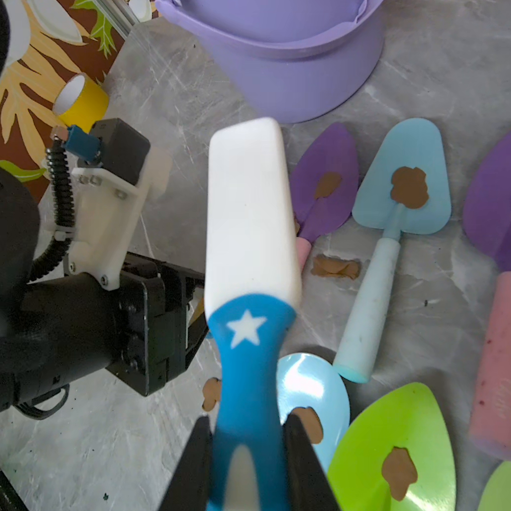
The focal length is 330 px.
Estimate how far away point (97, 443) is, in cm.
34.0
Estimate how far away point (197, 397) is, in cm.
30.5
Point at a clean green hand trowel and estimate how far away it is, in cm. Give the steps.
Location: (391, 474)
Edge pixels: (331, 463), (453, 463)
Size in the image = 453 - 331 = 122 px
Physical size ~ 7.2 cm
Depth = focal length * physical size / size in the image = 330 * 7.2 / 122 = 19.5 cm
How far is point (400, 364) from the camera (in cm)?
23.7
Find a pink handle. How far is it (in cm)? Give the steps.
Location: (500, 406)
Edge pixels: (497, 457), (506, 272)
Size in the image = sqrt((506 - 497)**2 + (457 - 272)**2) = 185 px
Physical size ~ 10.2 cm
Depth = focal length * physical size / size in the image = 330 * 10.2 / 185 = 18.2 cm
